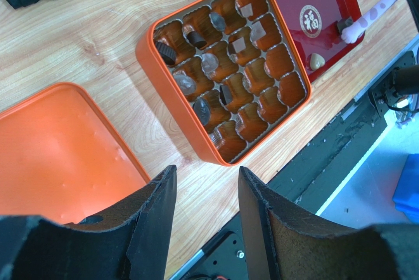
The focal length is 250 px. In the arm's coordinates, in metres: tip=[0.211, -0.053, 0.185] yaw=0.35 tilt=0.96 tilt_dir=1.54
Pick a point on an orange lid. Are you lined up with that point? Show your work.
Orange lid: at (32, 157)
Where the gripper would land if lowered straight down: (141, 156)
Offset right in the picture ~ -0.110 m
Offset up in the picture ~ 0.001 m
Picture right, in the arm's axes = (cos(yaw), sin(yaw)) = (cos(0.35), sin(0.35)) = (0.939, 0.343)
Picture up, in the arm's axes = (-sin(yaw), cos(yaw)) = (-0.343, 0.939)
Move = offset right * picture right + offset up * picture up = -0.110 * (0.939, 0.343) + 0.001 * (-0.343, 0.939) = (-0.104, -0.037) m
Target = tip + move = (0.211, -0.053) + (-0.104, -0.037) = (0.107, -0.090) m
Distance to move = sqrt((-0.104)**2 + (-0.037)**2) = 0.110 m
Lined up (within 0.02 m)? 0.110 >= 0.02, so no
